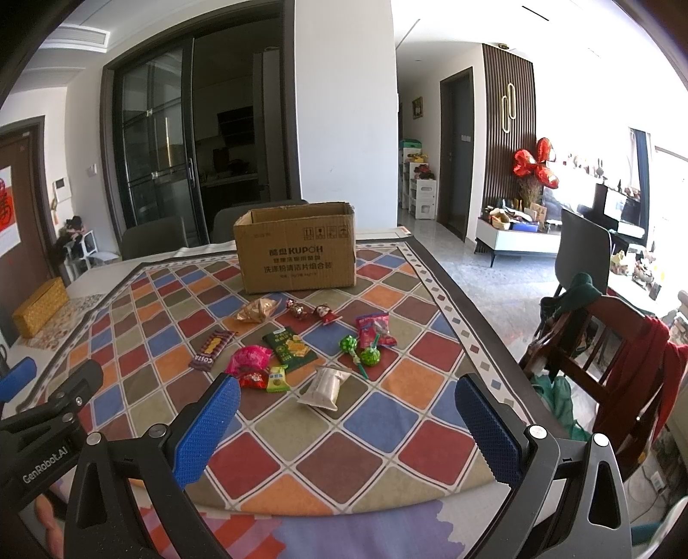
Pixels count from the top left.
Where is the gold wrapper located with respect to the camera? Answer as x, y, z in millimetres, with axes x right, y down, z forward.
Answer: -152, 25, 433
